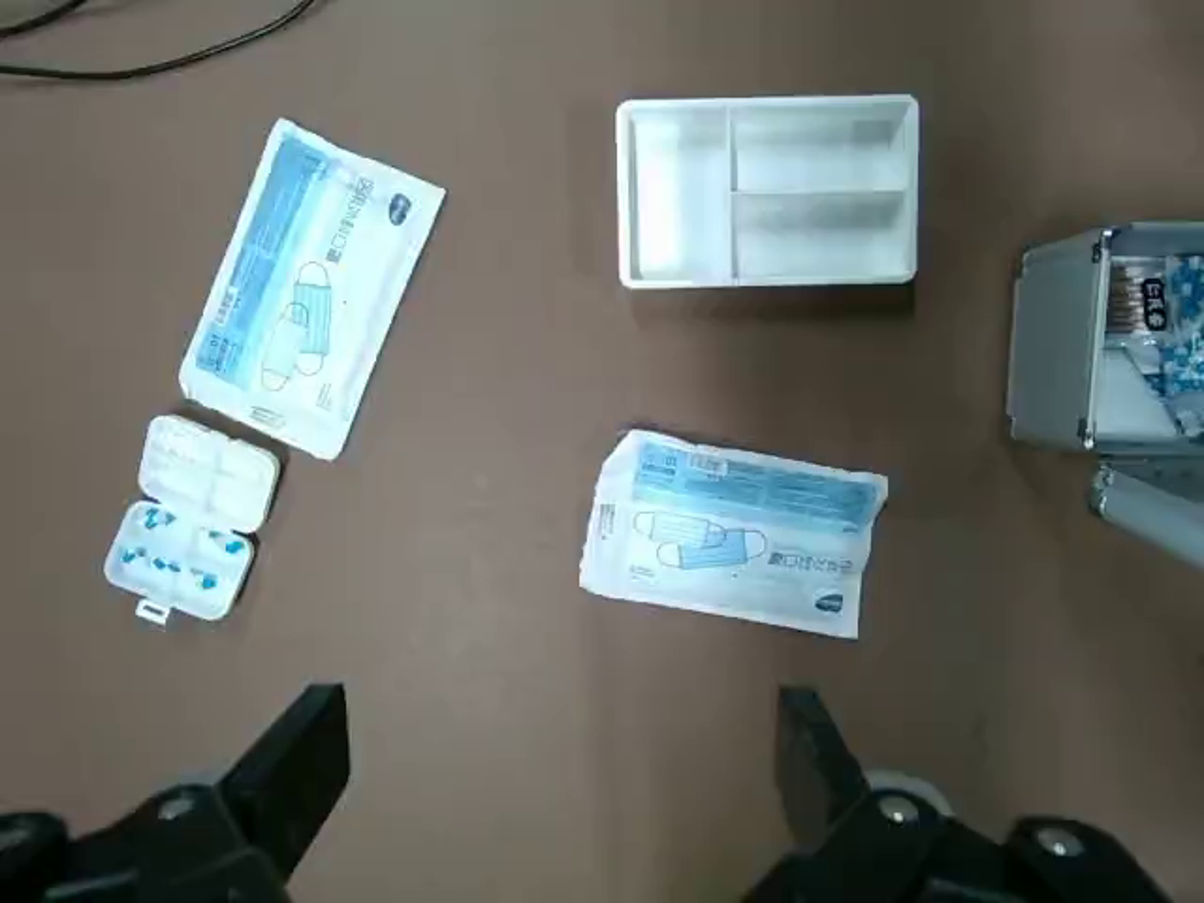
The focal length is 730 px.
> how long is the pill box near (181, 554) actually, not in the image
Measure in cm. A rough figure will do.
18 cm
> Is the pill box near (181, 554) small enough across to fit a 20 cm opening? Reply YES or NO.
YES
